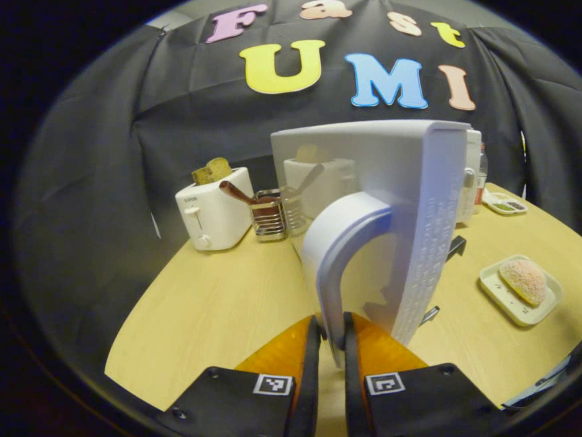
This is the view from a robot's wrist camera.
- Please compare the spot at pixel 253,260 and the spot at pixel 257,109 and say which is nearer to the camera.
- The spot at pixel 253,260
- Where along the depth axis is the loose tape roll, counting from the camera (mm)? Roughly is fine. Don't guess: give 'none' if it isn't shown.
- none
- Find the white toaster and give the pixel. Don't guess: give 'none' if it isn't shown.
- 213,207
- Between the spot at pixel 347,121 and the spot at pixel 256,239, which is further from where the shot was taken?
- The spot at pixel 347,121
